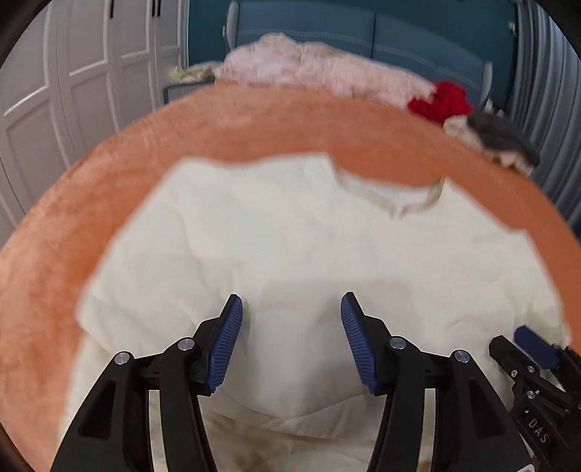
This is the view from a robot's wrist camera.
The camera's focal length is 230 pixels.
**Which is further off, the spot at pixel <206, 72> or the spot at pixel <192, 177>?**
spot at pixel <206, 72>

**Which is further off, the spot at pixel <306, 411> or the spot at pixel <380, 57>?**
spot at pixel <380, 57>

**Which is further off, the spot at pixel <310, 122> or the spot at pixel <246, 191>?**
spot at pixel <310, 122>

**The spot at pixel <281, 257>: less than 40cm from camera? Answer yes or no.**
yes

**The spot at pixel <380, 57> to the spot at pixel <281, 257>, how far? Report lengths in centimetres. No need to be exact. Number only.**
160

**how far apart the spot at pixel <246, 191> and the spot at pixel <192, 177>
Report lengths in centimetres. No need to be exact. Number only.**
8

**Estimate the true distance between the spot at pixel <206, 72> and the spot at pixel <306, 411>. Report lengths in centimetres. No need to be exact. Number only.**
172

